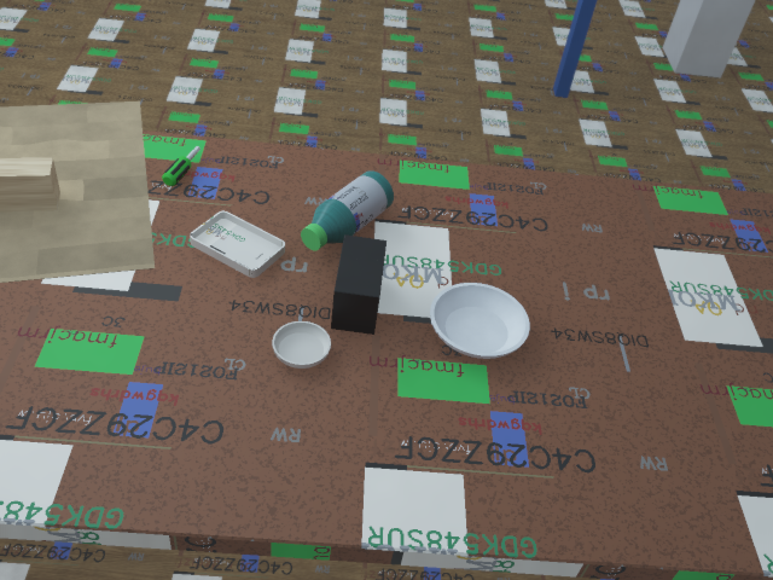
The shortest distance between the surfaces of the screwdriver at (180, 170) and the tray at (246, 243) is 83 mm.
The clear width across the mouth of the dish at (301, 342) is 57 mm.
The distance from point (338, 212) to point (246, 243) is 118 mm.
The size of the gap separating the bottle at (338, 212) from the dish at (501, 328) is 135 mm.
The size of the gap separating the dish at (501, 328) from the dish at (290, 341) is 114 mm.
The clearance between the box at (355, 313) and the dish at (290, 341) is 15 mm.
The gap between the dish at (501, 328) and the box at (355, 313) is 58 mm.
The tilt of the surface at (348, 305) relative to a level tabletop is 90 degrees.
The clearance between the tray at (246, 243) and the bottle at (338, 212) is 21 mm.
